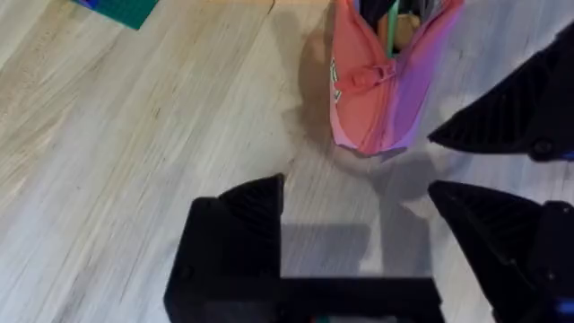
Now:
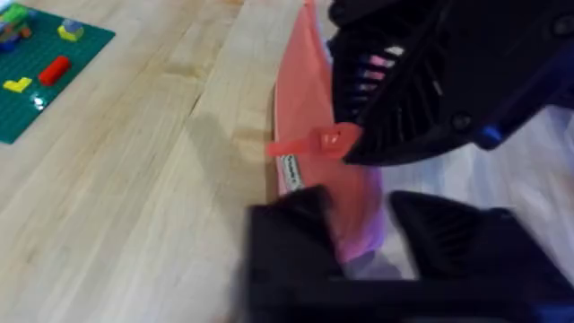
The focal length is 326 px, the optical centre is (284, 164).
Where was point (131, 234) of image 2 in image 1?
[220, 108]
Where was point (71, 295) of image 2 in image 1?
[182, 143]
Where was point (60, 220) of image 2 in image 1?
[173, 91]
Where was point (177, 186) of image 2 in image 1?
[254, 75]
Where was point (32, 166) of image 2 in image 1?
[153, 49]
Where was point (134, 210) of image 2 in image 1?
[223, 91]
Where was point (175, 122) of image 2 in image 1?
[256, 20]
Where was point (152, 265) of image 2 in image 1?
[233, 131]
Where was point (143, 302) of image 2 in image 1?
[226, 155]
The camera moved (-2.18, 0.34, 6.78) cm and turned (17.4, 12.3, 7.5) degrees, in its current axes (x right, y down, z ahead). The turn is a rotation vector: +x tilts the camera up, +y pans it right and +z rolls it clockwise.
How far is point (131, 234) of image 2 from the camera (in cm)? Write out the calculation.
Same point in image 1: (220, 108)
Lens distortion: small
Without the rotation = (220, 108) rotated by (-17.4, -12.3, -7.5) degrees = (142, 222)
Parallax in y = 222 − 234 = -12 px
Pixels from centre = 222 − 164 = 58 px
Depth = (focal length × move down − pixels from centre × move ahead) / parallax = (326 × 0.34 − 58 × 6.78) / (-12) = (110.84 − 393.24) / (-12) = -282.4 / (-12) = 23.5 cm
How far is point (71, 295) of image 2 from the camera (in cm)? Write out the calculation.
Same point in image 1: (182, 143)
Lens distortion: small
Without the rotation = (182, 143) rotated by (-17.4, -12.3, -7.5) degrees = (97, 267)
Parallax in y = 267 − 295 = -28 px
Pixels from centre = 267 − 164 = 103 px
Depth = (focal length × move down − pixels from centre × move ahead) / parallax = (326 × 0.34 − 103 × 6.78) / (-28) = (110.84 − 698.34) / (-28) = -587.5 / (-28) = 21.0 cm
